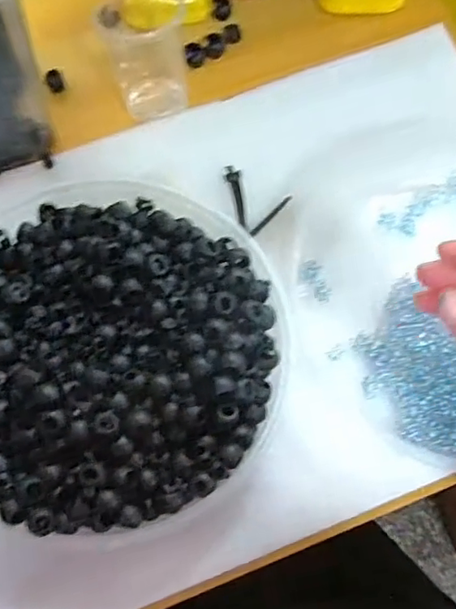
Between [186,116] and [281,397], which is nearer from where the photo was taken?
[281,397]

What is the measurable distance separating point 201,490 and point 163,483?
0.071 ft

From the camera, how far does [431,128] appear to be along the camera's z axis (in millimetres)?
445

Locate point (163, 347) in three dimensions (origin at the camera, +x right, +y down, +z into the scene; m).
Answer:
(-0.038, 0.028, 0.328)

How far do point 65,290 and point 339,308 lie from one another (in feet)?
0.584

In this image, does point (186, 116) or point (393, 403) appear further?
point (186, 116)

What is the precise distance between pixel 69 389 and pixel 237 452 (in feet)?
0.330

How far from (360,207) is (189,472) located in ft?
0.750

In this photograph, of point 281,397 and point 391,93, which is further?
point 391,93

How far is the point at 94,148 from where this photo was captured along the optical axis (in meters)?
0.451

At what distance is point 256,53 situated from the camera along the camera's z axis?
0.571 metres

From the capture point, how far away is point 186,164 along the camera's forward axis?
441 millimetres

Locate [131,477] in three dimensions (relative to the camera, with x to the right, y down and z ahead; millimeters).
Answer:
(-53, 96, 295)

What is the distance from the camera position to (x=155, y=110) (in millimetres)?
464

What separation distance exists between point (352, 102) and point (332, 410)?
25.0 cm

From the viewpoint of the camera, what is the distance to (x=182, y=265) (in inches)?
13.88

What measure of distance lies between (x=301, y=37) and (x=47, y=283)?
36.2cm

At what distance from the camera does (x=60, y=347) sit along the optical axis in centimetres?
32.6

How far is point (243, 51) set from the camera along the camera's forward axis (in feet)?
1.874

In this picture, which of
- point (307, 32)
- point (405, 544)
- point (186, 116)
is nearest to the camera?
point (186, 116)

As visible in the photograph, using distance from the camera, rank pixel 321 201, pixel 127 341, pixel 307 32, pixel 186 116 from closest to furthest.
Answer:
pixel 127 341, pixel 321 201, pixel 186 116, pixel 307 32

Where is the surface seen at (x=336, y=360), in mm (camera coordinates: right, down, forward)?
(71, 39, 361)

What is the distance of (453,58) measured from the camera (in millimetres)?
470
